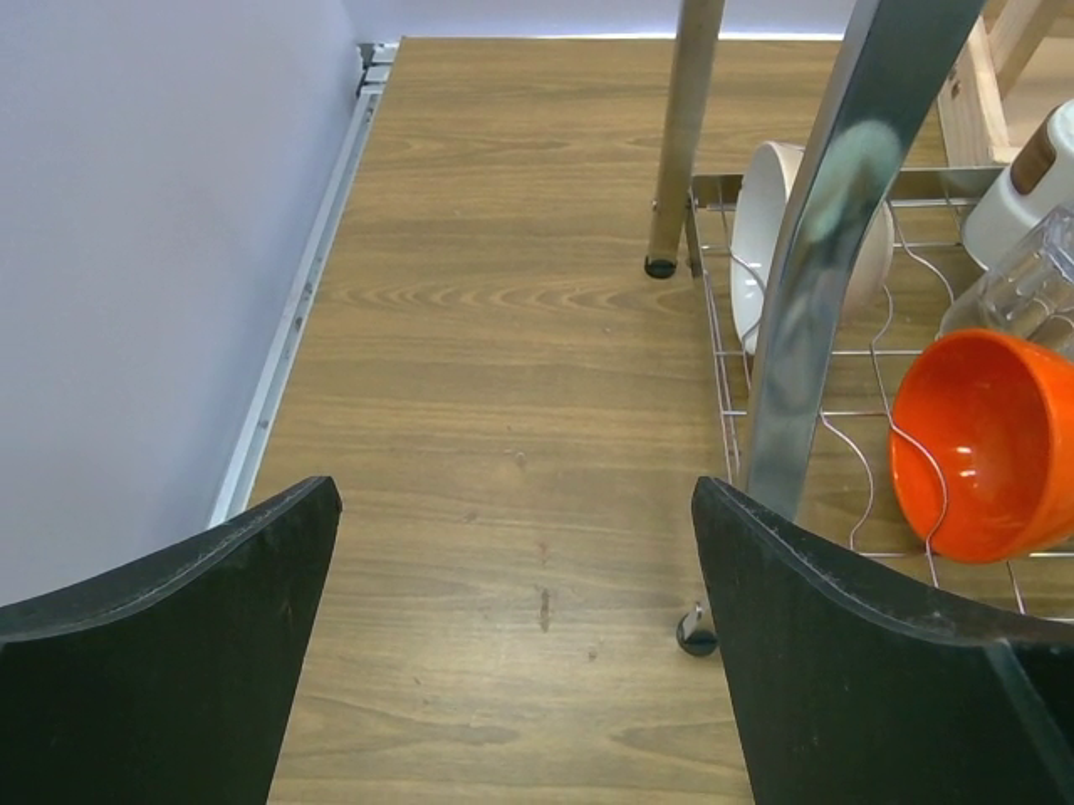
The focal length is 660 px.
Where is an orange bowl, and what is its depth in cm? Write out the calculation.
Position in the image: (985, 398)
Edge pixels: (980, 331), (980, 560)
Span in pixels = 560 − 331 = 229 px
Actual span ≈ 10.7 cm
Distance = focal length × actual span / span in pixels = 660 × 10.7 / 229 = 30.8 cm
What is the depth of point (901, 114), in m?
0.14
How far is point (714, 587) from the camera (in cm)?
13.6
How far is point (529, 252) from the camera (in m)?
0.50
